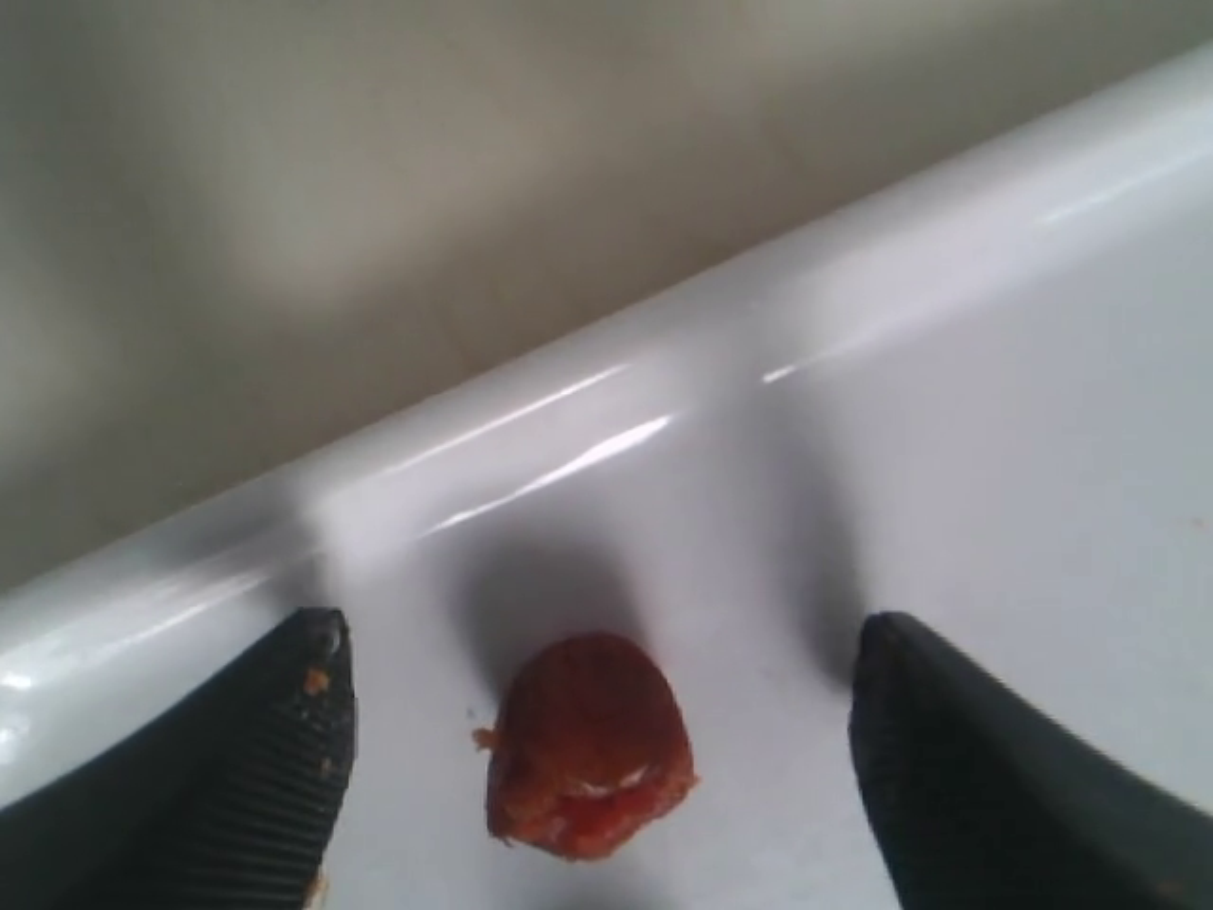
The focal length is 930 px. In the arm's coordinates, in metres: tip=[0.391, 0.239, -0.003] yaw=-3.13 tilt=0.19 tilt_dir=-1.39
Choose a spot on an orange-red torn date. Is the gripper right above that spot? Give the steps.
Orange-red torn date: pixel (592, 763)
Going straight down, the gripper lands at: (598, 664)
Gap right in the picture ≈ 0.000 m
Gap up in the picture ≈ -0.008 m
Picture right, in the arm's axes = (cos(yaw), sin(yaw)) = (cos(-3.13), sin(-3.13)) = (-1.000, -0.012)
Picture up, in the arm's axes = (-sin(yaw), cos(yaw)) = (0.012, -1.000)
Move = gap right × picture right + gap up × picture up = 0.000 × (-1.000, -0.012) + (-0.008) × (0.012, -1.000) = (0.000, 0.008) m
New position = tip + move = (0.391, 0.239) + (0.000, 0.008) = (0.391, 0.247) m
Length of the move = √(0.000² + 0.008²) = 0.008 m
Lined up (within 0.02 m)? 0.008 < 0.02, so yes
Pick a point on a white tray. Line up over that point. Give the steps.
White tray: pixel (933, 408)
Going straight down, the gripper lands at: (598, 664)
Gap right in the picture ≈ 0.044 m
Gap up in the picture ≈ 0.031 m
Picture right, in the arm's axes = (cos(yaw), sin(yaw)) = (cos(-3.13), sin(-3.13)) = (-1.000, -0.012)
Picture up, in the arm's axes = (-sin(yaw), cos(yaw)) = (0.012, -1.000)
Move = gap right × picture right + gap up × picture up = 0.044 × (-1.000, -0.012) + 0.031 × (0.012, -1.000) = (-0.044, -0.032) m
New position = tip + move = (0.391, 0.239) + (-0.044, -0.032) = (0.347, 0.207) m
Length of the move = √((-0.044)² + (-0.032)²) = 0.054 m
Already lined up (within 0.02 m)? 0.054 ≥ 0.02, so no
